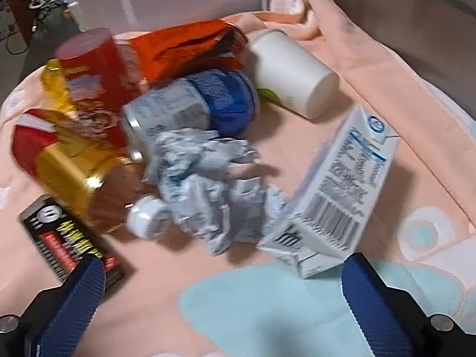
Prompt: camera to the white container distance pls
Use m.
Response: about 0.293 m

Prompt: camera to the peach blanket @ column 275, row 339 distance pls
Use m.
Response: about 0.190 m

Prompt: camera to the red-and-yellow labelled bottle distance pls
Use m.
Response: about 0.226 m

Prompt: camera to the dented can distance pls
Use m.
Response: about 0.253 m

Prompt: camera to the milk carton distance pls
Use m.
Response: about 0.178 m

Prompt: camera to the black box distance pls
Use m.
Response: about 0.235 m

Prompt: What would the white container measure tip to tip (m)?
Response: about 0.098 m

